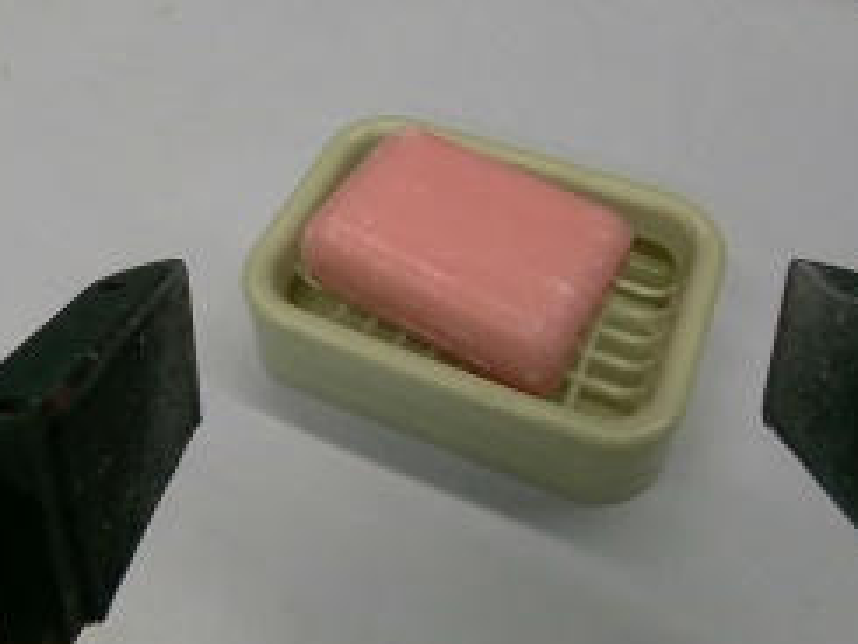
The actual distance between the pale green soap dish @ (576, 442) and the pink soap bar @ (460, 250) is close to 0.055 m.
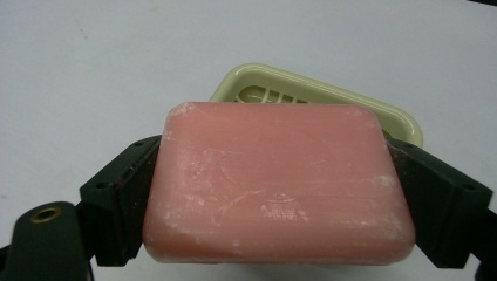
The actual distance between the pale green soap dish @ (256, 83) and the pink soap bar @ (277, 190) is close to 0.116 m.
